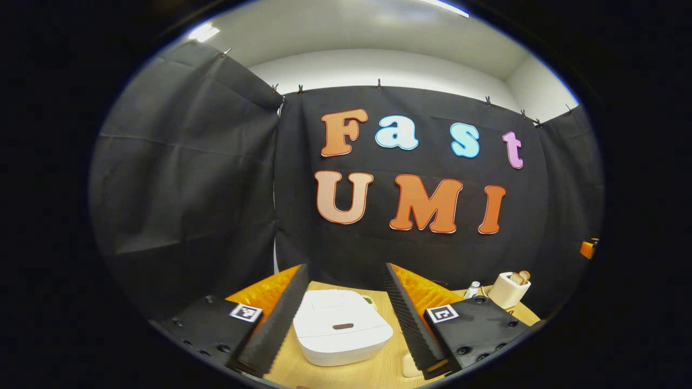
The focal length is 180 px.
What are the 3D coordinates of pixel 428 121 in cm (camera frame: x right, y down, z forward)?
(46.2, -48.3, 81.9)

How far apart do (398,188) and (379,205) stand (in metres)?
0.139

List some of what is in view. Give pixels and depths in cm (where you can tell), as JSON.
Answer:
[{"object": "white toaster", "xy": [508, 290]}, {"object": "white rice cooker", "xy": [341, 326]}, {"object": "small bottle", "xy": [472, 290], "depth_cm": 45.5}, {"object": "table", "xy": [346, 373]}]

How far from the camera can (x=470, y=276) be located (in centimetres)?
72.7

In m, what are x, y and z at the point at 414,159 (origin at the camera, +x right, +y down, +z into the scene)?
(0.348, -0.217, 0.836)

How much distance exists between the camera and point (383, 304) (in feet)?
2.114

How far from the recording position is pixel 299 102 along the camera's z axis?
99.7 centimetres

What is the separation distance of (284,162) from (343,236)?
1.988 feet

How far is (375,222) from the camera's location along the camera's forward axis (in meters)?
0.876

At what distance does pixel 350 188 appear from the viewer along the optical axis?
912 mm

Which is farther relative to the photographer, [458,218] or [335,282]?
[335,282]

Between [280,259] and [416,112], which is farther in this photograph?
[280,259]

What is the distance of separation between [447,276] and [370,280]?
454 millimetres

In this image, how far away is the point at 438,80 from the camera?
0.836 meters

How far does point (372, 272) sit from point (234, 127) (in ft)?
3.734

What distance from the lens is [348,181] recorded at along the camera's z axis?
0.915 meters

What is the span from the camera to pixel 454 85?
2.670 ft
